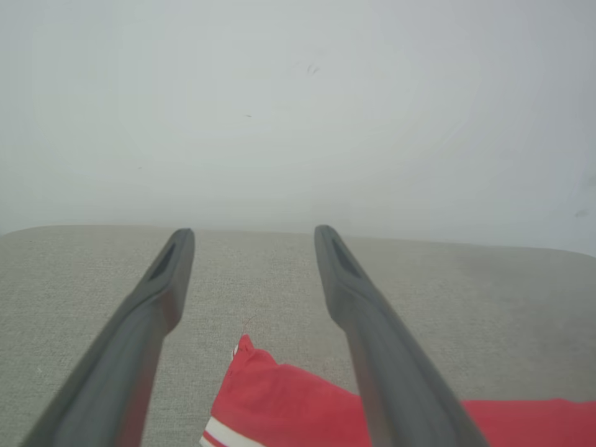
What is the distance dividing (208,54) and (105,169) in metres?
0.30

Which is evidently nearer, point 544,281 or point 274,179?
point 544,281

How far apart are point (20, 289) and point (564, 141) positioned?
1.00m

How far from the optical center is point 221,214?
25.57 inches

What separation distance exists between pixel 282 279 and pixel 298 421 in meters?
0.19

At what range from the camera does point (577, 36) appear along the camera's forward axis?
58.7 centimetres

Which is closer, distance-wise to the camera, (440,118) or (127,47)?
(127,47)

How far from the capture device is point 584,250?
0.87 meters

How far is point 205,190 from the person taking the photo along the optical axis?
61.9cm

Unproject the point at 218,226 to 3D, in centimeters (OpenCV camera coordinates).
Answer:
(-17.6, 0.7, 66.3)

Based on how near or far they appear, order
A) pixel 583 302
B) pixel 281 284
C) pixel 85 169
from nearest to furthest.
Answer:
pixel 281 284 < pixel 583 302 < pixel 85 169

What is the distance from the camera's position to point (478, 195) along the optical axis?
0.72m

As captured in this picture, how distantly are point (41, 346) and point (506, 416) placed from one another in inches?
16.13

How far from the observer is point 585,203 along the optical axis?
786 millimetres

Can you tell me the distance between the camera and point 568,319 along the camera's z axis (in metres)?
0.40

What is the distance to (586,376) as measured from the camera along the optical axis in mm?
322

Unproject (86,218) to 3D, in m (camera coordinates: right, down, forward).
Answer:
(-0.453, -0.010, 0.613)

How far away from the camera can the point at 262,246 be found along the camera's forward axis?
46.3cm

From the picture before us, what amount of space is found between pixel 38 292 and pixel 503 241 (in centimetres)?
93.7

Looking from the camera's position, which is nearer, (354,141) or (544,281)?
(544,281)

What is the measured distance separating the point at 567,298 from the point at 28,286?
687mm

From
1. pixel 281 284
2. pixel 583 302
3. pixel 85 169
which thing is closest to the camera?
pixel 281 284

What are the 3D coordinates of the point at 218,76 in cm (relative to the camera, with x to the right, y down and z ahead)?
(-14.0, -26.2, 52.2)
